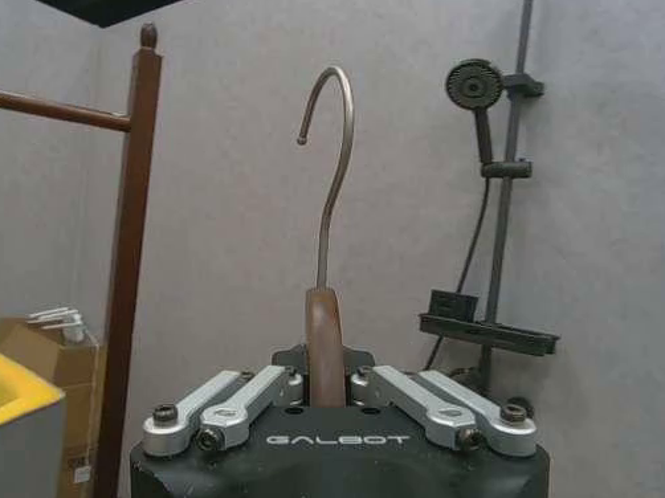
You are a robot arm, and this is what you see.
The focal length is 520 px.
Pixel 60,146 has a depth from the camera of 2271 millimetres.
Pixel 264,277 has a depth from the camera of 1648 millimetres.
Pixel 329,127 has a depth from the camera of 1535 millimetres.
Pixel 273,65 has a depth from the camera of 1692 millimetres.
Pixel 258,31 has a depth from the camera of 1747 millimetres.
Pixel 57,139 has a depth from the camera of 2257 millimetres.
